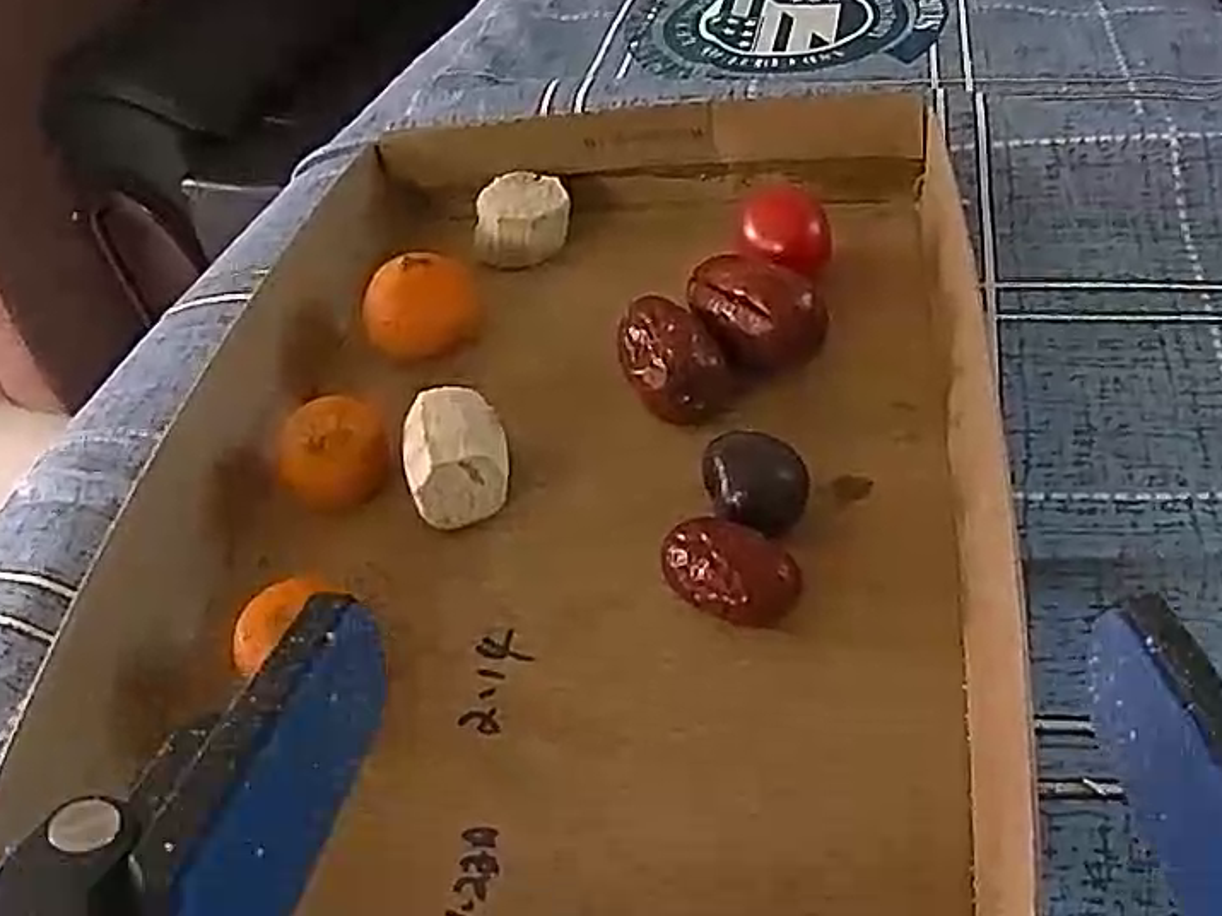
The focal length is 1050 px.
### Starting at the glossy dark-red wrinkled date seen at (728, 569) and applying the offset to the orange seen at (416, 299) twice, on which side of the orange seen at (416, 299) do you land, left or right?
Left.

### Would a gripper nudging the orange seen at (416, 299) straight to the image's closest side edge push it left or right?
Left.

